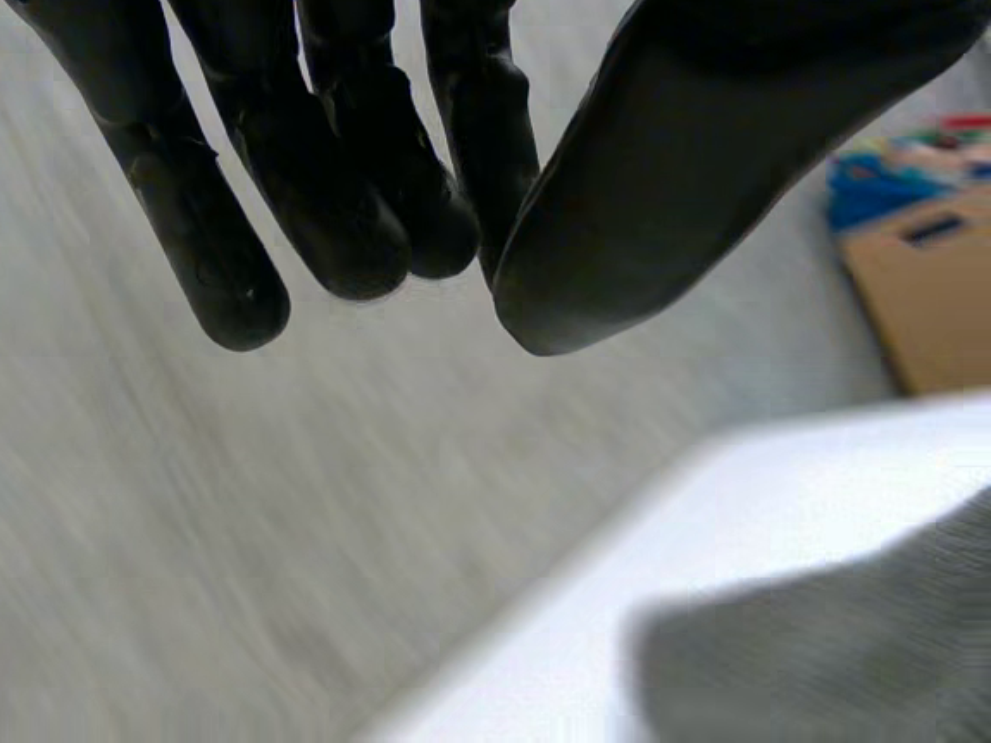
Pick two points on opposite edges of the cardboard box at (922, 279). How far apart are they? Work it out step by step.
Physical size ≈ 31.6 cm
Endpoints: (914, 205), (936, 392)
Size in pixels = √((936 − 914)² + (392 − 205)²) = 188 px
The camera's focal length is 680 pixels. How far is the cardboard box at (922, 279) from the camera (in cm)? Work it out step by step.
Distance from the camera = focal length × physical size ÷ size in pixels = 680 × 31.6 ÷ 188 = 114.3 cm
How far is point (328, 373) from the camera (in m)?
0.66
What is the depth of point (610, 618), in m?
0.61
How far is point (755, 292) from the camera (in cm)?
109.0
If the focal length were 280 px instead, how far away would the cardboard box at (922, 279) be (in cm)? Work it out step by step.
Distance from the camera = focal length × physical size ÷ size in pixels = 280 × 31.6 ÷ 188 = 47.1 cm
